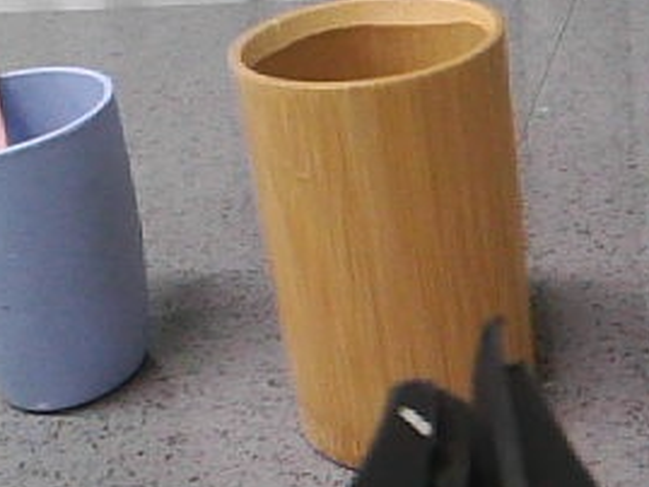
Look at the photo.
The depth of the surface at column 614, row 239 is 474 mm.
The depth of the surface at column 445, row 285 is 342 mm.
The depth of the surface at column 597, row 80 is 620 mm.
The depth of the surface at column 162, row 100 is 697 mm.
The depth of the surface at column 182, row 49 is 776 mm.
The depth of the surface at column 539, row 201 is 513 mm.
